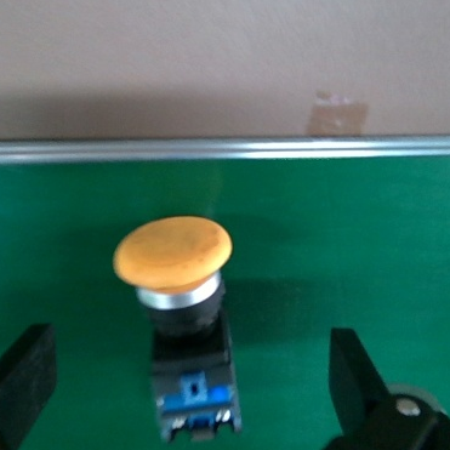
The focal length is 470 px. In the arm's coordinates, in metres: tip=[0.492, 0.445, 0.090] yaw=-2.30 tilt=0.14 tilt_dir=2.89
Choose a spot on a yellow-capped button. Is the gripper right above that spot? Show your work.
Yellow-capped button: pixel (169, 255)
Going straight down, the gripper lands at: (196, 340)
Gap right in the image ≈ -0.009 m
Gap up in the image ≈ 0.030 m
Image right, in the arm's axes = (cos(yaw), sin(yaw)) = (cos(-2.30), sin(-2.30)) = (-0.666, -0.746)
Image up, in the arm's axes = (-sin(yaw), cos(yaw)) = (0.746, -0.666)
Move = gap right × image right + gap up × image up = -0.009 × (-0.666, -0.746) + 0.030 × (0.746, -0.666) = (0.028, -0.013) m
New position = tip + move = (0.492, 0.445) + (0.028, -0.013) = (0.520, 0.432) m
Length of the move = √(0.028² + (-0.013)²) = 0.031 m
Lined up (within 0.02 m)? 0.031 ≥ 0.02, so no
